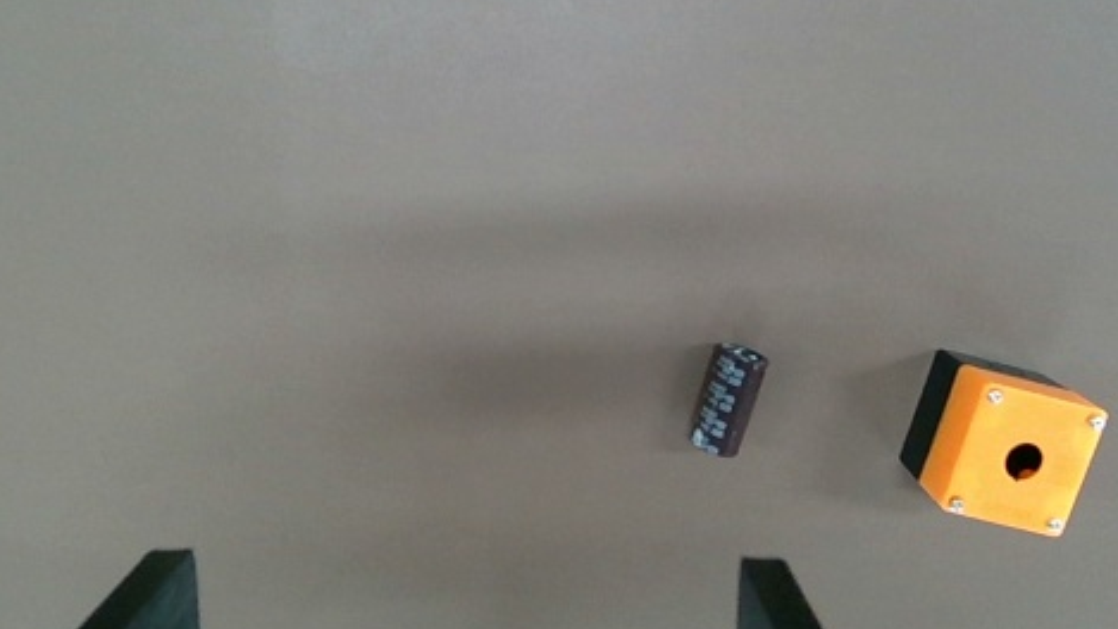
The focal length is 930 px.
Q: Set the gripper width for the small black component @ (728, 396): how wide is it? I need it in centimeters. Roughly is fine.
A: My estimate is 3 centimeters.
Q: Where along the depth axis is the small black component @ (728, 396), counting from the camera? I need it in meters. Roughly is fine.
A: About 0.53 meters from the camera.
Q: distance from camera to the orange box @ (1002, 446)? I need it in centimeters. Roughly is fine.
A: That's 50 centimeters.
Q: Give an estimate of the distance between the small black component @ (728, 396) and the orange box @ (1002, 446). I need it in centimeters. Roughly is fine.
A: Around 15 centimeters.
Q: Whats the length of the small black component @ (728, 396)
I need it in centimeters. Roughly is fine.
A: 7 centimeters or so.
